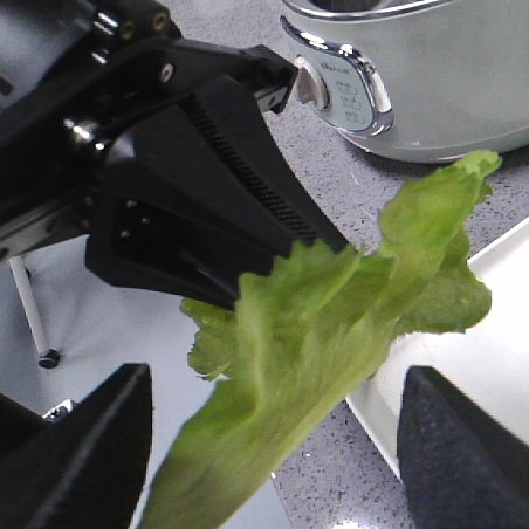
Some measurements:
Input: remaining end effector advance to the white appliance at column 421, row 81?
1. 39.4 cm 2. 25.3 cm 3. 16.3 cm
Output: 2
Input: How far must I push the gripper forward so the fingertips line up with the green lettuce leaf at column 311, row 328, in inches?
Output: 0.5 in
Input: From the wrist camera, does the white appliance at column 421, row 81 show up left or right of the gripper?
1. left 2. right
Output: 2
